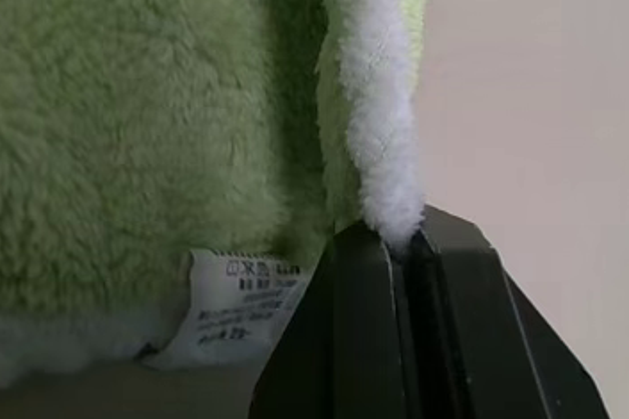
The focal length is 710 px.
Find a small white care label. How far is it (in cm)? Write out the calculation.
Position in the image: (245, 295)
Endpoints: (203, 366), (254, 256)
Span in the image = √((254 - 203)² + (366 - 256)²) = 121 px
Actual span ≈ 1.6 cm
Depth = focal length × actual span / span in the image = 710 × 1.6 / 121 = 9.4 cm
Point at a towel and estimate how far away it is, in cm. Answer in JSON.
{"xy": [93, 13], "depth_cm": 7.8}
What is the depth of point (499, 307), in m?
0.07
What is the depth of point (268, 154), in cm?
9.7
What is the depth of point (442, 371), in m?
0.06
